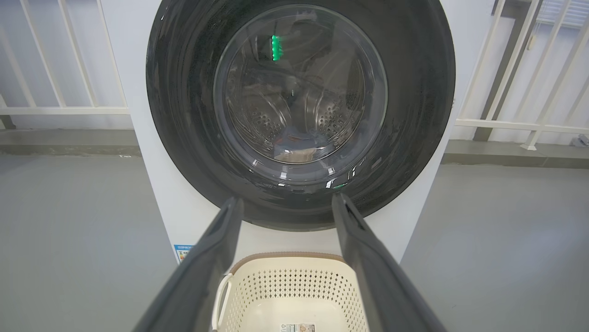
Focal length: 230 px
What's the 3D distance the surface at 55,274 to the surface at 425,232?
112.7 cm
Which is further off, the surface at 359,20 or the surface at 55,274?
The surface at 55,274
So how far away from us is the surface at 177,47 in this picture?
32.0 cm
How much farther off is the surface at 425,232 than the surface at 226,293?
35.6 cm
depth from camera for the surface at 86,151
107.5 cm
